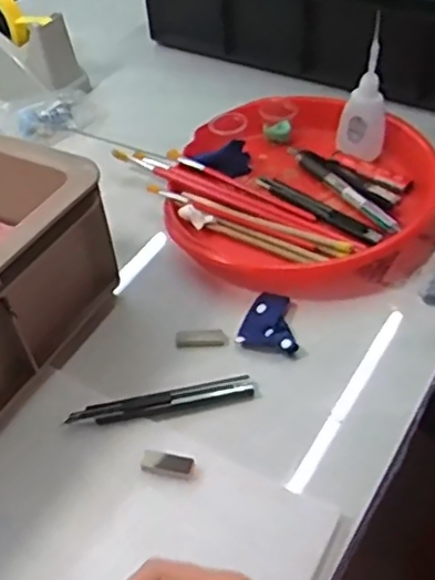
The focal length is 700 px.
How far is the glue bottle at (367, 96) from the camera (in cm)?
64.3
